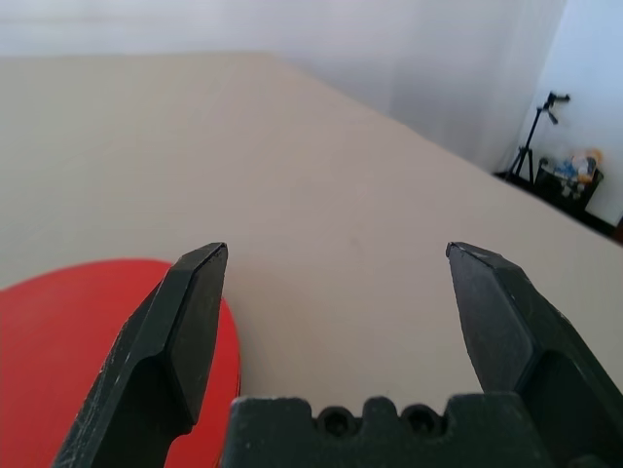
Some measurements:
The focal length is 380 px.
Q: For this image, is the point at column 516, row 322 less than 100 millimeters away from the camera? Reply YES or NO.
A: YES.
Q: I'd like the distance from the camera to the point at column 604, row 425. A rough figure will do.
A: 6 centimeters.
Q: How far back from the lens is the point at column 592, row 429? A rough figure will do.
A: 7 centimeters.
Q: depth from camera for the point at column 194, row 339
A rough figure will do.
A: 9 centimeters.
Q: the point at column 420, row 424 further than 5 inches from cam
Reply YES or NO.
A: NO.
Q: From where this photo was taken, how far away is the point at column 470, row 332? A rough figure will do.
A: 10 centimeters.
